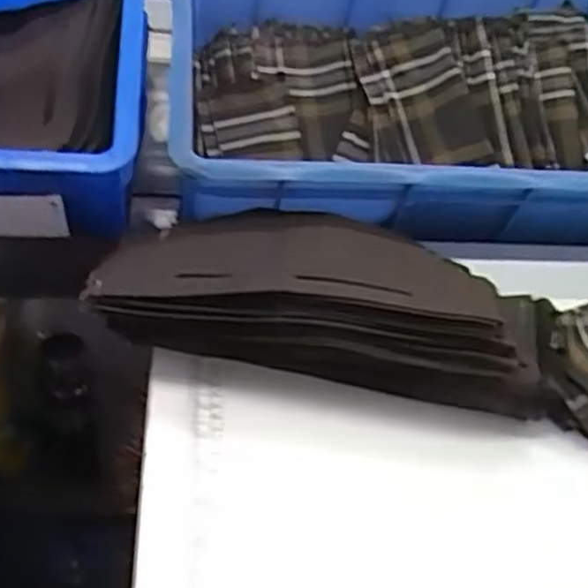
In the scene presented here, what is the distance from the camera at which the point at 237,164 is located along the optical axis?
1.859 ft

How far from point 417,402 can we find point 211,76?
41.1 cm

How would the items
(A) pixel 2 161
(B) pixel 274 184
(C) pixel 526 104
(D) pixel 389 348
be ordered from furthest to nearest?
(C) pixel 526 104 > (B) pixel 274 184 > (A) pixel 2 161 > (D) pixel 389 348

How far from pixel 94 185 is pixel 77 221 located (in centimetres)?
4.5

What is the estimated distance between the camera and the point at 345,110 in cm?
70.9

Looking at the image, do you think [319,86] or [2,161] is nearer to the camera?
[2,161]

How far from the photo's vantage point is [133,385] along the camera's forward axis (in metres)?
0.896

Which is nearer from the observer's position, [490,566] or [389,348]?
[490,566]

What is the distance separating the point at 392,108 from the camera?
0.690m

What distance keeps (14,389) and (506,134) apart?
69.0cm

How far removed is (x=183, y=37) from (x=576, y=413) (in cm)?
46.0

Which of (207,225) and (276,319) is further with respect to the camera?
(207,225)

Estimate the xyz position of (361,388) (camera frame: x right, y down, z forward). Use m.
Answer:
(0.045, 0.063, 0.469)

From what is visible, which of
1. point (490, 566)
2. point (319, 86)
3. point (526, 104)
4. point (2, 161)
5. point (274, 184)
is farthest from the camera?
point (319, 86)

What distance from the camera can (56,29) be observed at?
755 mm

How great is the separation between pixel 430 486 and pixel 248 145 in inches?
15.26

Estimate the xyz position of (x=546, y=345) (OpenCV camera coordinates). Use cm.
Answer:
(16.8, 3.4, 46.5)

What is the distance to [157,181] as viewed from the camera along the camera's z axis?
0.802 meters

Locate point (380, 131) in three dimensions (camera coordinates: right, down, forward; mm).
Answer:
(86, -162, 694)

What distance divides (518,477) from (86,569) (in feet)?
2.637

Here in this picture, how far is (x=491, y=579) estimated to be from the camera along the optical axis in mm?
384

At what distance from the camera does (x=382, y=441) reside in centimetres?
44.9

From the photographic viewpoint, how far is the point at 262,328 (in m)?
0.438
